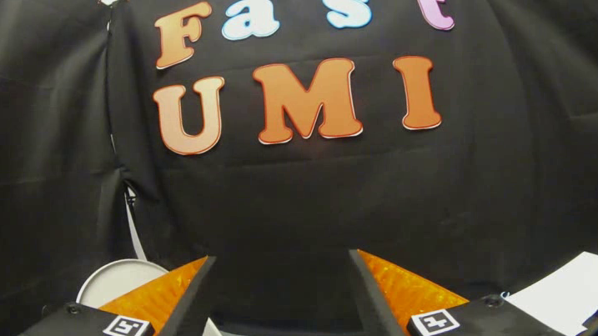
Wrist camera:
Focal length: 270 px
The image puts the point at (264, 69) at a depth of 97.6 cm.
The 3D distance between the point at (278, 168) and the point at (264, 69) comes to 43.8 cm.
The distance between the lens and the point at (278, 168) is 103.6 cm.
As the crow flies, the point at (327, 142) to the point at (205, 210) is 60.3 cm.
The camera sees the point at (205, 210) at a depth of 110.5 cm.
From where the picture was taken, the point at (299, 213) is about 105.8 cm away.
